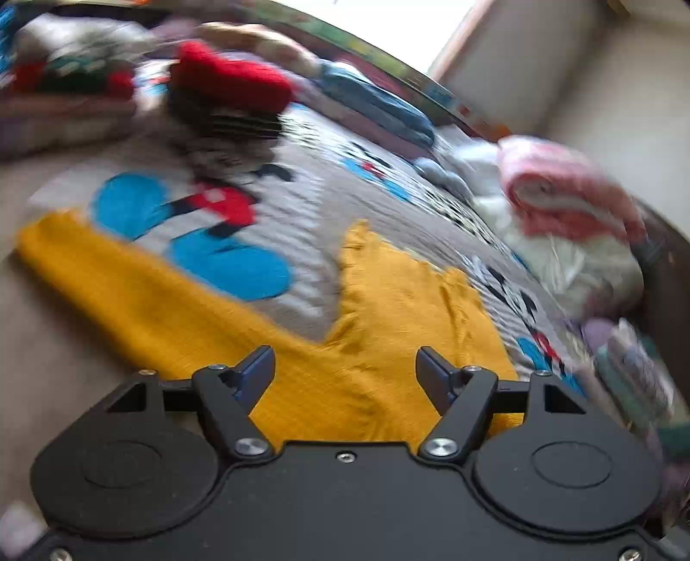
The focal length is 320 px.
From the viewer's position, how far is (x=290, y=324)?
0.818ft

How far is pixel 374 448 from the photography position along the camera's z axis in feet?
0.199

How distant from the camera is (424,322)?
13.34 inches

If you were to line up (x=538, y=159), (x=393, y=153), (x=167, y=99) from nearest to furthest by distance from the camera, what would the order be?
(x=167, y=99)
(x=538, y=159)
(x=393, y=153)

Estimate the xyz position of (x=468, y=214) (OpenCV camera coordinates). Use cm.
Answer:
(41.2, -21.5, 102.8)

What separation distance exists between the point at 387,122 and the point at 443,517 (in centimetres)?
136.9

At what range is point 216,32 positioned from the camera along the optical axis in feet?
3.209

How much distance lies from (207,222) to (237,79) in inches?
9.37

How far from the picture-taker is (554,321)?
26.52 inches

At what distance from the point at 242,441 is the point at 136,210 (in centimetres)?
26.9

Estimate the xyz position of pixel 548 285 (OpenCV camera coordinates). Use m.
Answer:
(0.587, 0.022, 0.810)

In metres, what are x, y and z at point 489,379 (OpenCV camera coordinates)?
(0.044, 0.031, 0.089)

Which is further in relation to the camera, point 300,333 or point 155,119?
point 155,119

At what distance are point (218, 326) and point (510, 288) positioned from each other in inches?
25.18

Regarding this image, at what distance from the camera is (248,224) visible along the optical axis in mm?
322

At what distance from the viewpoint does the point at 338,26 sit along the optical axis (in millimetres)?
1265

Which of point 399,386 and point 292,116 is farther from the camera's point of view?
point 292,116

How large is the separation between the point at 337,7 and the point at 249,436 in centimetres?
193.5

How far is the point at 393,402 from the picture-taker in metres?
0.227

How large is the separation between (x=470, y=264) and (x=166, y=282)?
1.846 ft

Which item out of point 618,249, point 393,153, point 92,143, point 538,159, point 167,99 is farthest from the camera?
point 393,153

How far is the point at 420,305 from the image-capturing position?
0.364m

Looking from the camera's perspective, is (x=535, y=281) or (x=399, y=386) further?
(x=535, y=281)
